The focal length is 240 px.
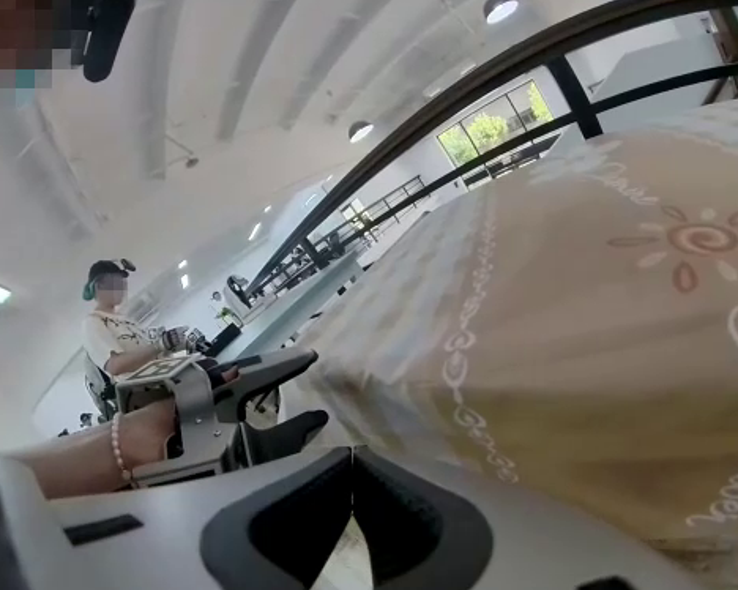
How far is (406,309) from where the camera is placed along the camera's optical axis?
8.94 inches

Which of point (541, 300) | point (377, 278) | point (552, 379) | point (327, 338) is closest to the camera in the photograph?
point (552, 379)

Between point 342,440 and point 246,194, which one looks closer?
point 342,440

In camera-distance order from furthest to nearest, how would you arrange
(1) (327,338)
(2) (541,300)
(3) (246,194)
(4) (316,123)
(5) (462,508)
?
(4) (316,123)
(3) (246,194)
(1) (327,338)
(2) (541,300)
(5) (462,508)

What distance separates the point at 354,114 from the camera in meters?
5.108

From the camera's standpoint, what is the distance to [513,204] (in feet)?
1.016

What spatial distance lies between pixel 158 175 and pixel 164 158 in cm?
33.3

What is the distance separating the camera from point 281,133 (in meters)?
4.318

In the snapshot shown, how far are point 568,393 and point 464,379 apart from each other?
5.1cm

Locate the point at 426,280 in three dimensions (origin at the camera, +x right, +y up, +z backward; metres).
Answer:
(0.063, 0.017, -0.261)

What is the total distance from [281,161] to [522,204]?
530.7cm

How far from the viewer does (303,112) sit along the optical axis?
431.2 cm

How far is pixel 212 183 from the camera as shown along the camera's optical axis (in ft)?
11.893

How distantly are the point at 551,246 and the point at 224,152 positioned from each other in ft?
16.648

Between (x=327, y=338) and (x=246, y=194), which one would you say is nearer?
(x=327, y=338)

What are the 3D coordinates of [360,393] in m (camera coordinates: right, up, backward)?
(-0.006, -0.077, -0.178)

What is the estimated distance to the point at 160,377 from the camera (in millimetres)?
146

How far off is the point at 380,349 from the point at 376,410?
0.050m

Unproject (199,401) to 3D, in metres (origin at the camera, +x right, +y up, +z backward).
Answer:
(-0.127, -0.076, -0.143)

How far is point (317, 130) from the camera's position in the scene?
4.871 m

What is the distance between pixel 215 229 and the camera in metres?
3.841

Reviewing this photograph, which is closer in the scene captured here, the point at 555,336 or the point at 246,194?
the point at 555,336

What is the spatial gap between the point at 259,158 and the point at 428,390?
5.298 meters
